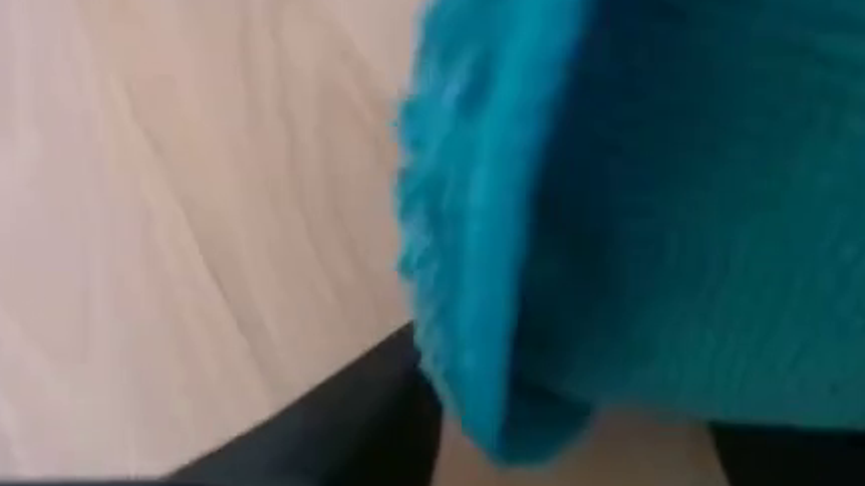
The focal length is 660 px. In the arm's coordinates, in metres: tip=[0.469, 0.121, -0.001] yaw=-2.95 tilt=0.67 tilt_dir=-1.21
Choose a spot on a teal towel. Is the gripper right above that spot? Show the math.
Teal towel: at (781, 193)
Spot straight below the gripper: (591, 344)
Error right in the image: about 0.021 m
Error up in the image: about 0.007 m
Image right, in the arm's axes = (cos(yaw), sin(yaw)) = (cos(-2.95), sin(-2.95)) = (-0.982, -0.190)
Image up, in the arm's axes = (-sin(yaw), cos(yaw)) = (0.190, -0.982)
Move = error right * image right + error up * image up = 0.021 * (-0.982, -0.190) + 0.007 * (0.190, -0.982) = (-0.019, -0.011) m
New position = tip + move = (0.469, 0.121) + (-0.019, -0.011) = (0.450, 0.110) m
Length of the move = sqrt((-0.019)^2 + (-0.011)^2) = 0.022 m
Lined up (within 0.02 m)? 0.022 >= 0.02, so no
